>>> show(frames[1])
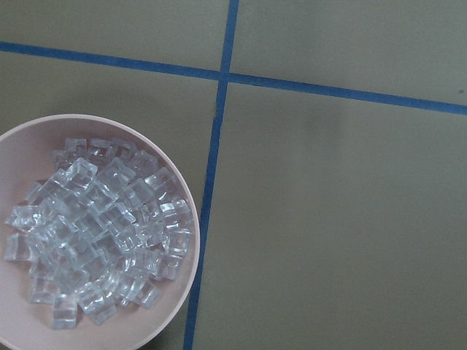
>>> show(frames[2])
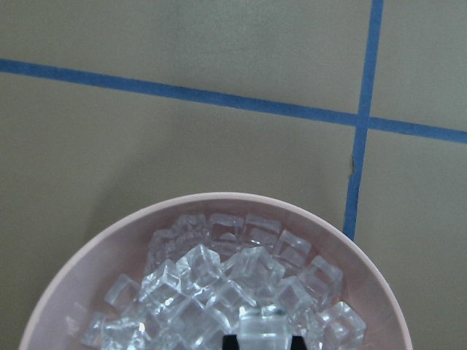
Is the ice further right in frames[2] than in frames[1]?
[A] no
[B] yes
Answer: B
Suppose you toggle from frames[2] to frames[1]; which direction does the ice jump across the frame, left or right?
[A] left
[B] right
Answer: A
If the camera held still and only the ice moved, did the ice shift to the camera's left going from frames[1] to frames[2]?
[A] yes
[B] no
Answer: B
